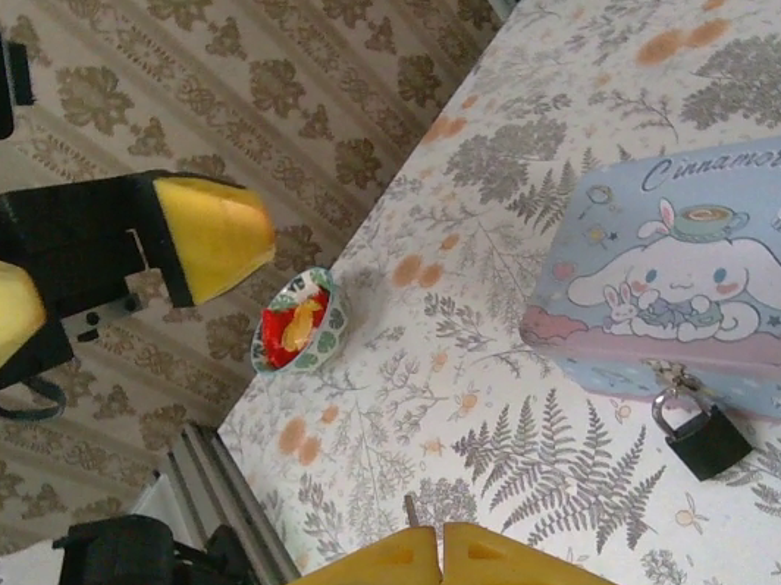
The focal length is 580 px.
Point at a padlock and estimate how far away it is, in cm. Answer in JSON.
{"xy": [709, 443], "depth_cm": 28.8}
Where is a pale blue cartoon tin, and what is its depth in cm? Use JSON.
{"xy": [725, 270], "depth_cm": 27.0}
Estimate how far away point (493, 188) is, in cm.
56.0
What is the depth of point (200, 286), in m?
0.259
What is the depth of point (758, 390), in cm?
26.5
